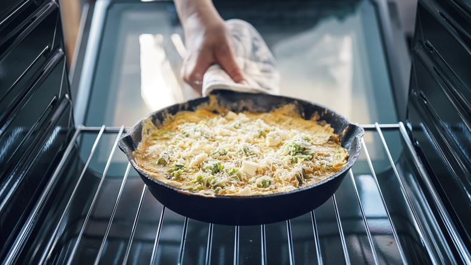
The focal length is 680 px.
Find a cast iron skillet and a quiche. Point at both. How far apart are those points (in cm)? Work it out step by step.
Cast iron skillet: at (249, 202), depth: about 66.5 cm
Quiche: at (240, 152), depth: about 79.9 cm
Difference in the image plane: about 4.6 cm
Depth difference = 79.9 - 66.5 = 13.4 cm
Straight-line distance = sqrt(difference in the image plane^2 + depth difference^2) = sqrt(4.6^2 + 13.4^2) = 14.2 cm
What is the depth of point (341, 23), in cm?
113.0
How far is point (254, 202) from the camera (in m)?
0.665
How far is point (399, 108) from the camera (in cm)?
96.8
